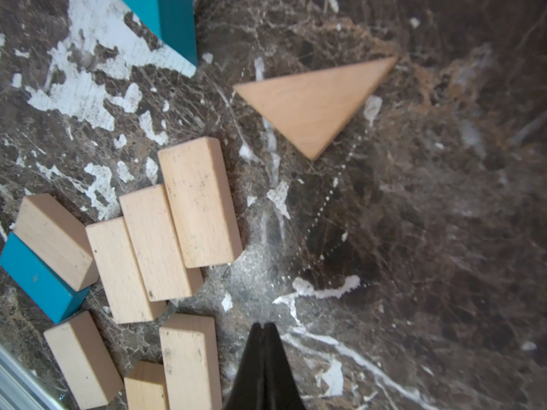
[request] So how far away from us is the spot at pixel (295, 94) in this picture (meters)? Roughly is fine.
[reply] around 0.08 metres
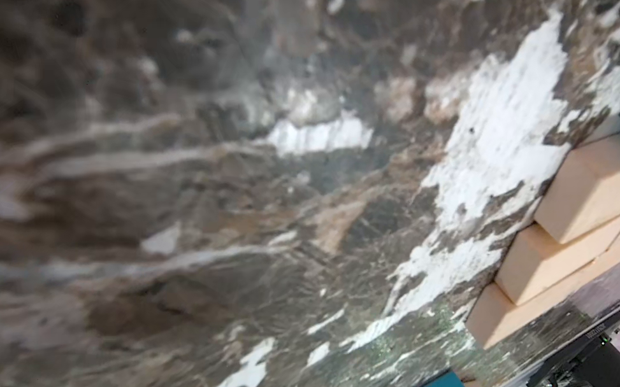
[request] So how far away from us is the spot at pixel (47, 316) in this picture (meters)? Roughly is fine.
[reply] around 0.07 metres
